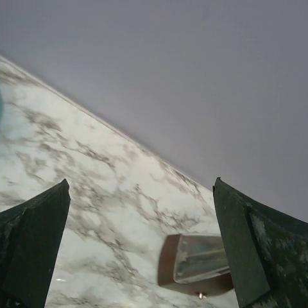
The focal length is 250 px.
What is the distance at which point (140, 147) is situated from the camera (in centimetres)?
57.8

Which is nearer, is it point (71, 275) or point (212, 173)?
point (71, 275)

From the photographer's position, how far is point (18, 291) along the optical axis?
91 millimetres

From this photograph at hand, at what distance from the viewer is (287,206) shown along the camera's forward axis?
47.8 cm

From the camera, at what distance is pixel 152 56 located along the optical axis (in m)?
0.388

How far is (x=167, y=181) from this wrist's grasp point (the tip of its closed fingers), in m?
0.406

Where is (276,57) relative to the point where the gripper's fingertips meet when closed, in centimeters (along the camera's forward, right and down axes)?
(14.6, 15.2, -13.4)

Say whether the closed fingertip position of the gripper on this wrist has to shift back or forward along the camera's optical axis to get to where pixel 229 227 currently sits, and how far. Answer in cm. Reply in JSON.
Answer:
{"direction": "back", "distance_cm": 2.7}

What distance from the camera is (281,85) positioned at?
316 millimetres

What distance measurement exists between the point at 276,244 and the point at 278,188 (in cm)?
42.7

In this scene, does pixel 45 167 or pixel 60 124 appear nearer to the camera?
pixel 45 167

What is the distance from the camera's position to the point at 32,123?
547 millimetres

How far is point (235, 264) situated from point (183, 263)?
1.036 ft

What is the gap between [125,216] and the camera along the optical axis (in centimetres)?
49.5

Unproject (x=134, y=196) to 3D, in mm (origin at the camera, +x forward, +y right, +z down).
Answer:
(518, -40, 88)

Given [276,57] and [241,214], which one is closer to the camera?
[241,214]

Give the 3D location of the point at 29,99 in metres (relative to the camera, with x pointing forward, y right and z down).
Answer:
(0.574, -0.286, -0.126)

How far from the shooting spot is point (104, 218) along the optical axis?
48.5cm

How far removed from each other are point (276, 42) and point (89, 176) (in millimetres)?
398

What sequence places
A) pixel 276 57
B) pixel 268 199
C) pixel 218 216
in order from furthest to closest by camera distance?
pixel 268 199
pixel 276 57
pixel 218 216

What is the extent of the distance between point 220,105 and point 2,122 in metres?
0.452

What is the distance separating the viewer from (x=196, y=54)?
13.67 inches

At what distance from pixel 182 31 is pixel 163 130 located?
0.209 meters

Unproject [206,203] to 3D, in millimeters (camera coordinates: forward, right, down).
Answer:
(546, 114, 108)

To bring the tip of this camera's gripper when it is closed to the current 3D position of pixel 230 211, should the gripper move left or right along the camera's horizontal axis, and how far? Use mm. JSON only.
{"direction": "right", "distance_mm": 44}

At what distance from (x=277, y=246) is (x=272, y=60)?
0.285 meters

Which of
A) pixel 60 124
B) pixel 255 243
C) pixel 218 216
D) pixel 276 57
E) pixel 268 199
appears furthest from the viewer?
pixel 60 124
